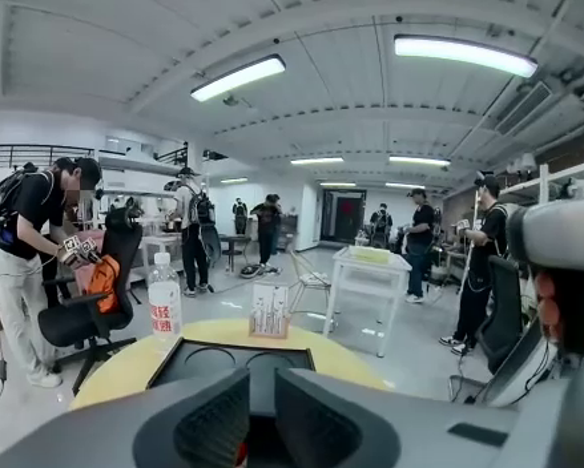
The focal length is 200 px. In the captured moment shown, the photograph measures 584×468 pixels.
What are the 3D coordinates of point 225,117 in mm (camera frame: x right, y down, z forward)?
(-1132, -2159, 3368)

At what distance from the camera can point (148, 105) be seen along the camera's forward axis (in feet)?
8.36

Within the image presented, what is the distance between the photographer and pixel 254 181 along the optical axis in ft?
18.50

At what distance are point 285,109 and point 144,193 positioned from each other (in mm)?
2599

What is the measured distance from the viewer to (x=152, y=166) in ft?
8.61

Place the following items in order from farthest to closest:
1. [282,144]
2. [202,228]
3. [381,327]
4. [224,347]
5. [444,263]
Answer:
[282,144] → [444,263] → [202,228] → [381,327] → [224,347]

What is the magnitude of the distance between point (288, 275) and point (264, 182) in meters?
3.05

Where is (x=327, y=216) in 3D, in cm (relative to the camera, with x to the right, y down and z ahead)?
(105.3, -53.6, 597.8)

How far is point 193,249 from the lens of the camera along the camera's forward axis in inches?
92.07

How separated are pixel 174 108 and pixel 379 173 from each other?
5362 mm

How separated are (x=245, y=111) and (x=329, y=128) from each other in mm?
1587

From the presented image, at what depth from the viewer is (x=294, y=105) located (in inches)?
121.30

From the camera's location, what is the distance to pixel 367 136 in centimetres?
397.9

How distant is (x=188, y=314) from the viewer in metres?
1.81

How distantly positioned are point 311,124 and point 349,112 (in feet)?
2.15

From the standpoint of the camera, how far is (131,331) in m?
1.30

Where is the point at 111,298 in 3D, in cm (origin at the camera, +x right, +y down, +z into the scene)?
(-110.9, 35.8, 89.1)

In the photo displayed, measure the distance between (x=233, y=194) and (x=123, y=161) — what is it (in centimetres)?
362.8

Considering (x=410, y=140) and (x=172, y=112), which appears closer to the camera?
(x=172, y=112)

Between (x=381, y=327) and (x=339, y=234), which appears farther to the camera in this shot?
(x=339, y=234)

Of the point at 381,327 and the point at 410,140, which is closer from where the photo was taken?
the point at 381,327

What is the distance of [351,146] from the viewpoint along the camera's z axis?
4.64 meters

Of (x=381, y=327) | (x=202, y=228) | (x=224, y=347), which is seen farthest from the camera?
(x=202, y=228)
